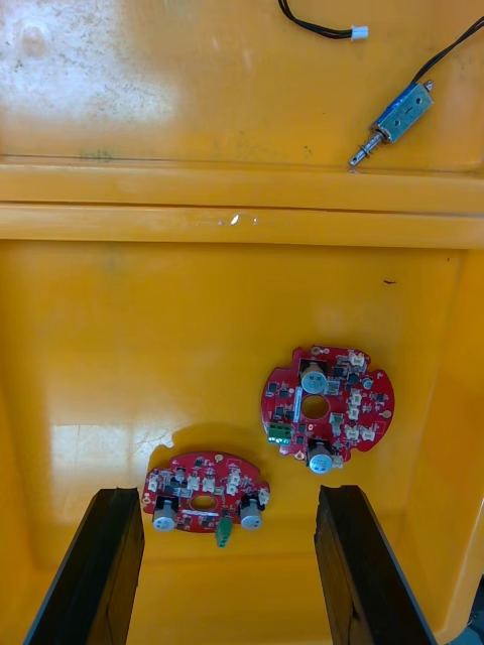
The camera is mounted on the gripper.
1. So the gripper opens to 17cm. Is the circuit board at (x=337, y=401) too wide for it? Write 1 for yes and 0 for no.
0
2. If the yellow bin at (x=161, y=216) stays put, which way does the circuit board at (x=337, y=401) go to reach it, right or left?
left
3. In the frame, which way do you look from the circuit board at (x=337, y=401) to find the yellow bin at (x=161, y=216): down or up?
up
